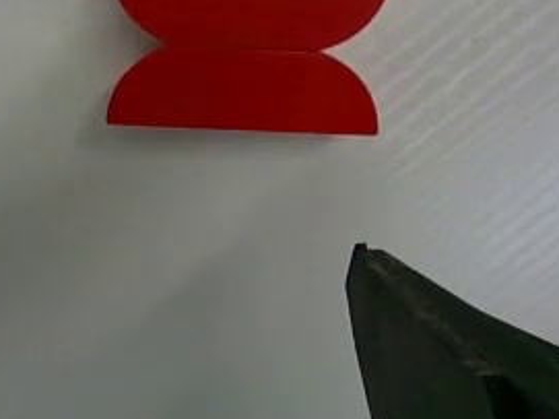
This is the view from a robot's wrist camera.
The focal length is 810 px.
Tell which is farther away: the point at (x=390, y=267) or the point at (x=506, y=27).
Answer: The point at (x=506, y=27).
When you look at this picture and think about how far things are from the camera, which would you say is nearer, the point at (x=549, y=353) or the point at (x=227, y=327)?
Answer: The point at (x=549, y=353).
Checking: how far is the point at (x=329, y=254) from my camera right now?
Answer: 9.0 inches.
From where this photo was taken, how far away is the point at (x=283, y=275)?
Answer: 9.0 inches.
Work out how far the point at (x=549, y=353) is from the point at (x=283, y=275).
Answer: 5.3 inches.
